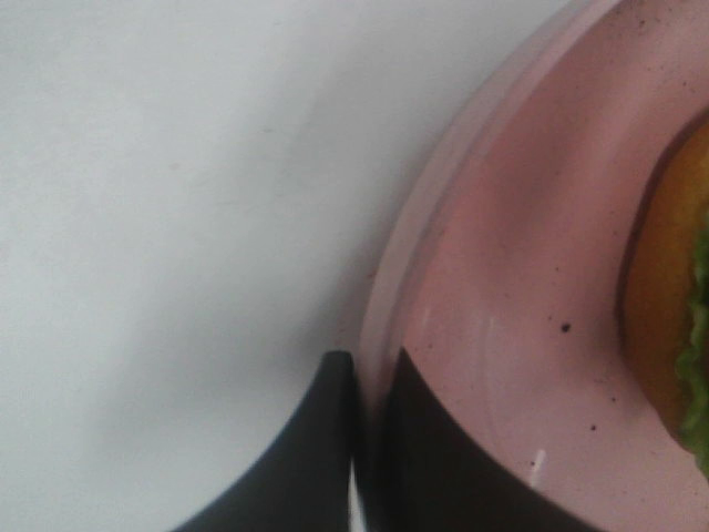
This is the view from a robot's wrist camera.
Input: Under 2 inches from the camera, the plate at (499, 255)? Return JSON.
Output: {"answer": false}
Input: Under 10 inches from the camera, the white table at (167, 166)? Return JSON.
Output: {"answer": true}
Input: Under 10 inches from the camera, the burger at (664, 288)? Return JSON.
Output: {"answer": true}
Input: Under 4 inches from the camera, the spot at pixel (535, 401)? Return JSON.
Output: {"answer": false}
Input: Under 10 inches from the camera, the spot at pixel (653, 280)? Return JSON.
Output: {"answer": true}
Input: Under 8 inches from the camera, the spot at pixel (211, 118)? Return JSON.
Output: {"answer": true}
